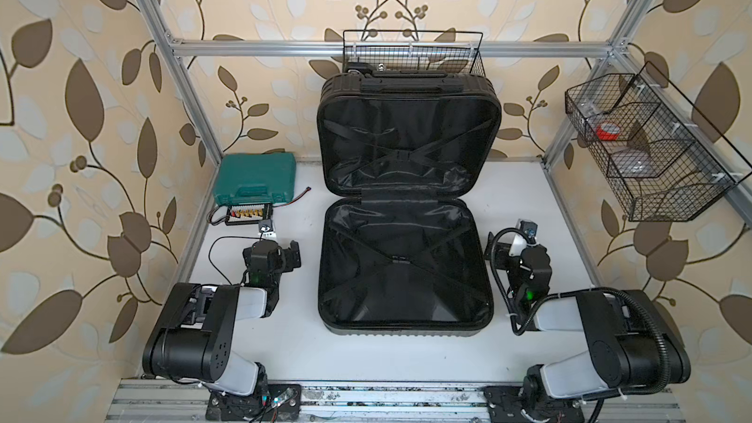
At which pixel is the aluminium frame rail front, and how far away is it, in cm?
(337, 418), 74.3 cm
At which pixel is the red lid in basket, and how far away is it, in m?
(609, 131), 0.827 m
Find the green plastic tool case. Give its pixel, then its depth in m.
(242, 178), 1.133 m
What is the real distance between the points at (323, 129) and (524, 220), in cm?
51.9
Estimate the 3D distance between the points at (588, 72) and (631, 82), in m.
0.187
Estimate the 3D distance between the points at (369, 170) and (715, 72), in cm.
78.0
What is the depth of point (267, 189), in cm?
109.5
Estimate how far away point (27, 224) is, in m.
0.572
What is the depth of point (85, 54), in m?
0.693
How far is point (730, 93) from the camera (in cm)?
64.2
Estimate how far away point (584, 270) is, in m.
0.963
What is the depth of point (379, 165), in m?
1.020
